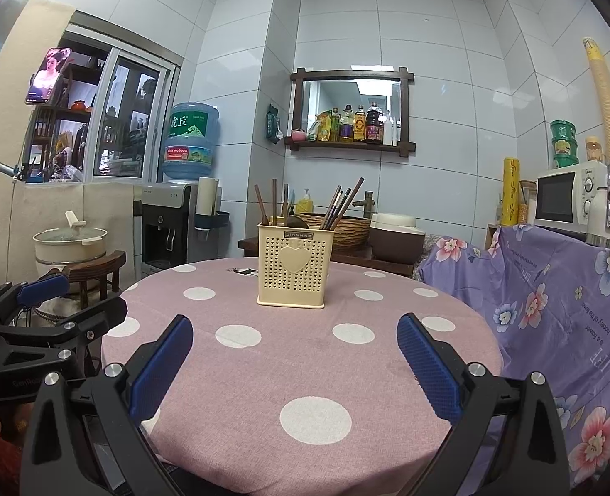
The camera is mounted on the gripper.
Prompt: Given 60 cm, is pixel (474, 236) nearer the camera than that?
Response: no

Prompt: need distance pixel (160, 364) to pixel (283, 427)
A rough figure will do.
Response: 18 cm

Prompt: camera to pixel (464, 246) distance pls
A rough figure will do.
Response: 86 cm

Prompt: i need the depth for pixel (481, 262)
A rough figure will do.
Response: 84 cm

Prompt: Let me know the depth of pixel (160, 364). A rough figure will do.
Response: 8 cm

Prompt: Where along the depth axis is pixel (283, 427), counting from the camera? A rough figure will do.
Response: 20 cm

